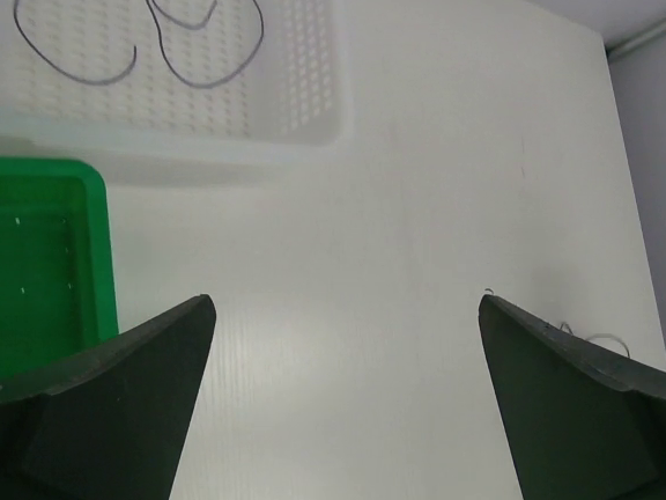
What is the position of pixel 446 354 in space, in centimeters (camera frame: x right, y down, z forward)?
(11.7, 11.1, 47.2)

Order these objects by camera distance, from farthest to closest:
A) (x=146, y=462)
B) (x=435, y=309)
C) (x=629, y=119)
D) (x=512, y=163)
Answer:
1. (x=629, y=119)
2. (x=512, y=163)
3. (x=435, y=309)
4. (x=146, y=462)

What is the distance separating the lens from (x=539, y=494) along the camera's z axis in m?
0.100

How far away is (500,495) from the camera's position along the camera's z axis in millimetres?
475

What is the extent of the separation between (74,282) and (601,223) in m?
0.703

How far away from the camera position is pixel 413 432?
1.429 ft

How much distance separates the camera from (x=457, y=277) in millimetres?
503

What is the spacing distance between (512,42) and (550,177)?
210 mm

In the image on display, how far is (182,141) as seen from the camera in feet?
0.906

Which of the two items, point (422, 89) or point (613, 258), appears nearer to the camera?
point (422, 89)

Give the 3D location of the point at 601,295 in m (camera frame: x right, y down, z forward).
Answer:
(0.390, 0.067, 0.646)

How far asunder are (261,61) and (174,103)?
93 mm

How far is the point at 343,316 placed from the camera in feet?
1.387

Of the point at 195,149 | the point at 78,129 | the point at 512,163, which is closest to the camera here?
the point at 78,129

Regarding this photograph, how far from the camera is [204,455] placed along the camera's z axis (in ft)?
1.128

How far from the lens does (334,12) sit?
0.372 meters

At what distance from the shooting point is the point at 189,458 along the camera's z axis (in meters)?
0.339

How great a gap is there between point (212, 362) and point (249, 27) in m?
0.307

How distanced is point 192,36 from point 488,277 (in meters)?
0.398

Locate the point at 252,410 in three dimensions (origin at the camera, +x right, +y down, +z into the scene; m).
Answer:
(-0.068, 0.131, 0.367)

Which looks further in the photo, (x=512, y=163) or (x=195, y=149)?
(x=512, y=163)

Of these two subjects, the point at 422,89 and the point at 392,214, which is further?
the point at 422,89

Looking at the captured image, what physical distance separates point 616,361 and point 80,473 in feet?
0.332
